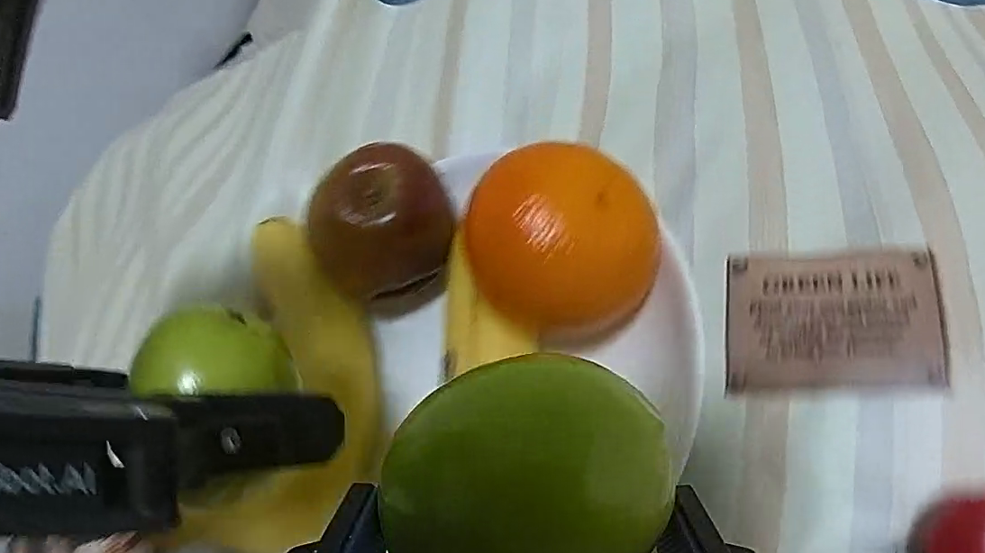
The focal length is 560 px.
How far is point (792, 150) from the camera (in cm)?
19.2
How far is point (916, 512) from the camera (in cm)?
12.9
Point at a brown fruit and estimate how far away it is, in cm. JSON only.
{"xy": [380, 213], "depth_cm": 21.4}
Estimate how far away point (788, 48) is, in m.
0.217
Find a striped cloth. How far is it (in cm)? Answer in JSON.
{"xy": [781, 115], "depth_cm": 20.1}
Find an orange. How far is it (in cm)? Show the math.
Pixel: (560, 229)
Edges: (463, 230), (659, 247)
Apparent span = √((659 - 463)² + (247 - 230)²) = 197 px
True span ≈ 6.7 cm
Depth = focal length × true span / apparent span = 560 × 6.7 / 197 = 19.0 cm
